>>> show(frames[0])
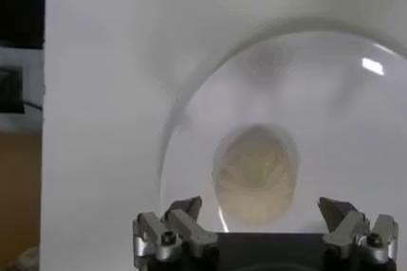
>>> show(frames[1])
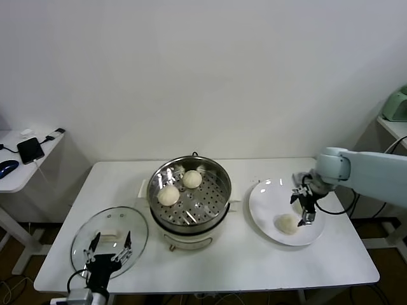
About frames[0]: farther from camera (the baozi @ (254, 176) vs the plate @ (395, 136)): plate
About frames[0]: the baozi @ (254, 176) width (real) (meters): 0.079
